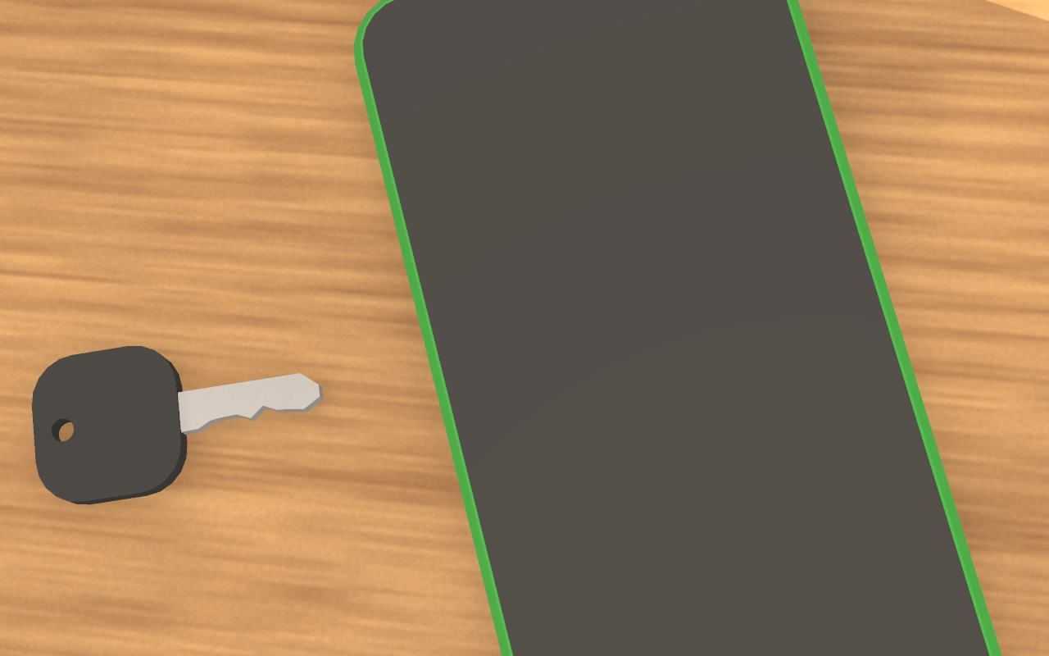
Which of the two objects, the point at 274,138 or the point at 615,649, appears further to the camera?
the point at 274,138

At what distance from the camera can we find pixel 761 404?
33.3 cm

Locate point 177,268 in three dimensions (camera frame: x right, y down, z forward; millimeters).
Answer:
(-61, -10, 361)

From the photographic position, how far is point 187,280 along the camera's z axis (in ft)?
1.182

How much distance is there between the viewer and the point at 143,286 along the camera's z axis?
0.361 metres

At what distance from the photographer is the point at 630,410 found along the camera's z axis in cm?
33.6

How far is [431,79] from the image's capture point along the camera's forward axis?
0.353 m

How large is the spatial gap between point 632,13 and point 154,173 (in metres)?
0.090

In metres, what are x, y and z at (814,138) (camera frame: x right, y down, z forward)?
(0.048, -0.031, 0.341)

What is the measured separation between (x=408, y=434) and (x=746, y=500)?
59mm

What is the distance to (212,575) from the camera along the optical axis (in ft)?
1.141

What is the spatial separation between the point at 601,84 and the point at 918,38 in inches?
2.16

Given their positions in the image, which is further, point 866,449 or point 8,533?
point 8,533

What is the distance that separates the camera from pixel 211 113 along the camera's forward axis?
367 mm

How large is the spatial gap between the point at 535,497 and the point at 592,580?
17 millimetres

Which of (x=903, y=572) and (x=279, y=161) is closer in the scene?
(x=903, y=572)

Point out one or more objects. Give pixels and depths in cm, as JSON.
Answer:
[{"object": "key", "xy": [136, 420], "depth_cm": 35.2}]

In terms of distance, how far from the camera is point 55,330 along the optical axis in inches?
14.24
